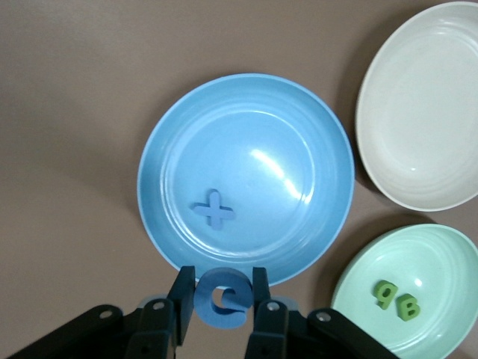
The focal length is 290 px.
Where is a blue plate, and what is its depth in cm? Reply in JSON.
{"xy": [246, 176], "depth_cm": 27.3}
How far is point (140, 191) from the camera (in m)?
0.23
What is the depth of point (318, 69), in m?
0.27
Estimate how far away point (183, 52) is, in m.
0.24
